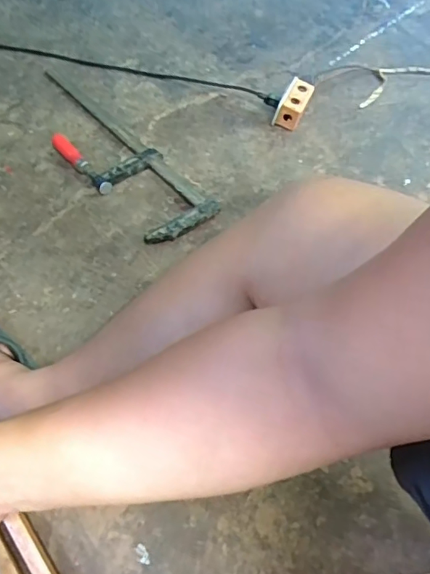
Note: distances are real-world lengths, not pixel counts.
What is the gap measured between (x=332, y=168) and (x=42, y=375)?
0.69 metres

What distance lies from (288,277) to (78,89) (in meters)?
0.88

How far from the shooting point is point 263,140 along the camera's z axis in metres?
1.03

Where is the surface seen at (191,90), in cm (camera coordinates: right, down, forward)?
(-5.3, -45.0, 113.2)

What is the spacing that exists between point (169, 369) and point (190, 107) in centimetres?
89.9

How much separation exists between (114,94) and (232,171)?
35.2 centimetres

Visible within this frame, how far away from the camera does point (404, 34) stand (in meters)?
1.29

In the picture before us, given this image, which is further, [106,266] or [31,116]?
[31,116]

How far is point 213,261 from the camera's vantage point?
484mm

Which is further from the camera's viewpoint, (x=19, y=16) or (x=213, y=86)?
(x=19, y=16)

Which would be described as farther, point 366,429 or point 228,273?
point 228,273

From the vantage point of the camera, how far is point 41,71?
1151 mm

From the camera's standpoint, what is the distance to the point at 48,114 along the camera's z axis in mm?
1073

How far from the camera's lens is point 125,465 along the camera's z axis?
1.063 ft

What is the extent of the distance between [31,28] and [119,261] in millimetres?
816

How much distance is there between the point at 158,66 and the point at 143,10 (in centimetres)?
24.8

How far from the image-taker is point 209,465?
31.6cm

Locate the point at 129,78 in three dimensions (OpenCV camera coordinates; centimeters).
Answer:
(-19.9, -48.6, 115.6)

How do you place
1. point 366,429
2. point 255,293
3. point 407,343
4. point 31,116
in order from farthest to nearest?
point 31,116 > point 255,293 > point 366,429 > point 407,343

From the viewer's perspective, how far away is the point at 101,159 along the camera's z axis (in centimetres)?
99.1

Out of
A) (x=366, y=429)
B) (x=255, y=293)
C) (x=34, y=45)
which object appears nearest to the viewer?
(x=366, y=429)

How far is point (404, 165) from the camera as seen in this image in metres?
1.00

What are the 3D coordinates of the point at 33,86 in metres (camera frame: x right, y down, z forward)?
(-0.411, -0.454, 1.124)
